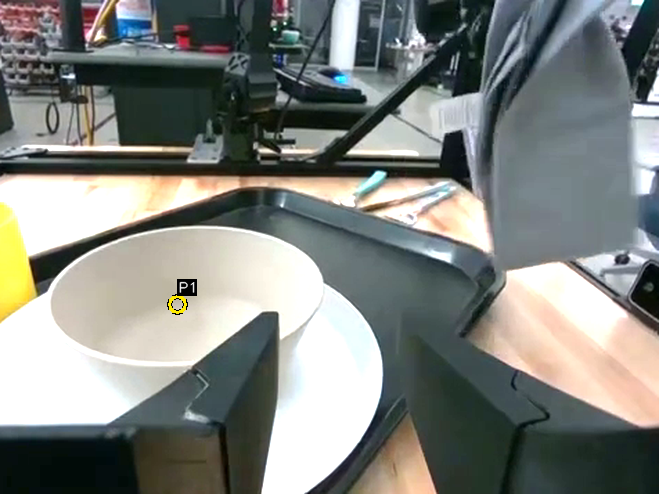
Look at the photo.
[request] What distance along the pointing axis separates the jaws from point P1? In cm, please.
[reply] It's 22.3 cm.
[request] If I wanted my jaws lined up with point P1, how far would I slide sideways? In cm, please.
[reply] About 10.7 cm left, I think.
